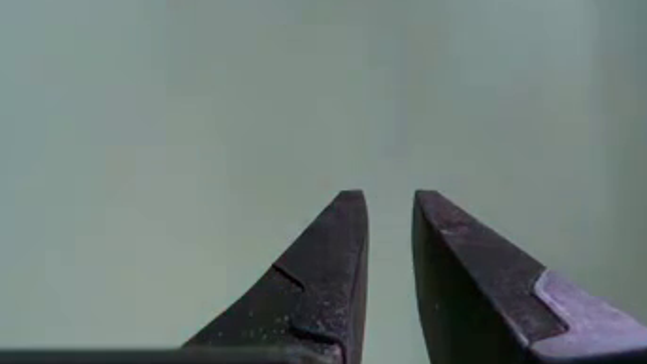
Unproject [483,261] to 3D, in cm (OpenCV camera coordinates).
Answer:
(2.1, 1.0, 7.8)

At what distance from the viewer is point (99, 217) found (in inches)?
11.15

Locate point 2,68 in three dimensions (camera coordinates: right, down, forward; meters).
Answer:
(-0.144, -0.051, 0.274)

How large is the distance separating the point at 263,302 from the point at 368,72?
0.218 meters

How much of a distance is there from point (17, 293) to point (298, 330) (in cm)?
26.6

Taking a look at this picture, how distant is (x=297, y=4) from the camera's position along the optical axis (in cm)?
27.1

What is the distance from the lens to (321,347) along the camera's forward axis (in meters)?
0.059

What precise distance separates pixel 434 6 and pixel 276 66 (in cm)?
7.8

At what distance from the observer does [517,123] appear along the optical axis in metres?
0.278

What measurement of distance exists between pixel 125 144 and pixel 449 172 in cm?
14.9

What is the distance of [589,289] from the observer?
0.948ft

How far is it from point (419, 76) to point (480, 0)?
4.5 centimetres

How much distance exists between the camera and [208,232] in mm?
285

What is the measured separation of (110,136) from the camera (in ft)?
0.913

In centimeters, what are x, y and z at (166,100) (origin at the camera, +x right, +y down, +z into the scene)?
(-7.1, -3.7, 27.6)

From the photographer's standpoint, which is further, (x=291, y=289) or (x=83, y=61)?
(x=83, y=61)

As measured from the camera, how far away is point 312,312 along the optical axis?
0.216ft

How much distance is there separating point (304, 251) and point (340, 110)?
0.659 feet

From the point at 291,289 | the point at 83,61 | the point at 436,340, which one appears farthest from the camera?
the point at 83,61

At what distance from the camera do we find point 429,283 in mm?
95

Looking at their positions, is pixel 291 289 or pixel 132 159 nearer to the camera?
pixel 291 289

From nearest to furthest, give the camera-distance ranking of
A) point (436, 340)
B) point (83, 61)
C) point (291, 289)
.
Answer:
1. point (291, 289)
2. point (436, 340)
3. point (83, 61)

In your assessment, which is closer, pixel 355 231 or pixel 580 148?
pixel 355 231
